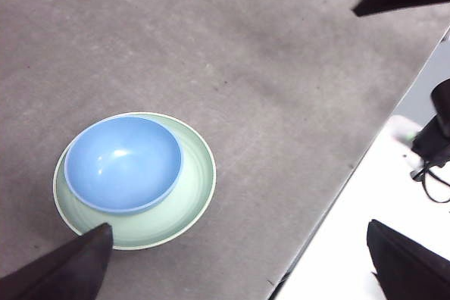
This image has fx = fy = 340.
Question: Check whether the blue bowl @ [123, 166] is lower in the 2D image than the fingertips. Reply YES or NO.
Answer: NO.

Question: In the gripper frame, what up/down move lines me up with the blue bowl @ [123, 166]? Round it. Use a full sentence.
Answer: The up/down move of the end effector in its own frame that lines it up with the blue bowl @ [123, 166] is 0.12 metres down.

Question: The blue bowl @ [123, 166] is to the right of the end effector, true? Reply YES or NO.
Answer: NO

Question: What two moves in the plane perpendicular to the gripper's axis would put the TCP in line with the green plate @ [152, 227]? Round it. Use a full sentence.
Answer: The alignment correction needed for the green plate @ [152, 227] in the tool frame is 0.11 metres to the left and 0.17 metres down.

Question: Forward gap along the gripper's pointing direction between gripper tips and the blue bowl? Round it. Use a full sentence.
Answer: Measured along the approach axis, the fingertips are short of the blue bowl by 0.32 metres.

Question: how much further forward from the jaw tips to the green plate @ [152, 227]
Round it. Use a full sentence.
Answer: Along the tool axis, the green plate sits beyond the tool tip by 0.26 metres.

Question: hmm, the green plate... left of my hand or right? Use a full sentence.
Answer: Horizontally, the green plate is offset from the gripper to the left.

